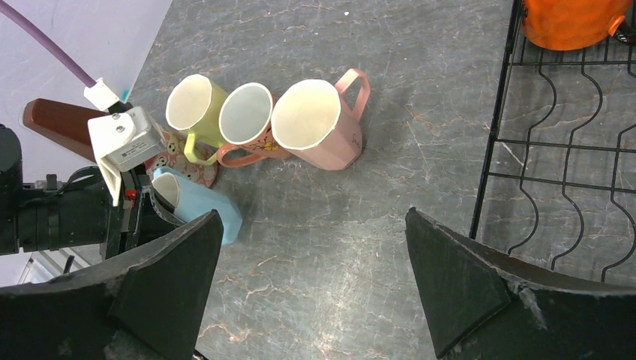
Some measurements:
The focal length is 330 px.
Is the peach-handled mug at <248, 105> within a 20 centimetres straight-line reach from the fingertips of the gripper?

no

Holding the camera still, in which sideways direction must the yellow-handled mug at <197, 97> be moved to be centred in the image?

right

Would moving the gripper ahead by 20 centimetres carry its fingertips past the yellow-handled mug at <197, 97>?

no

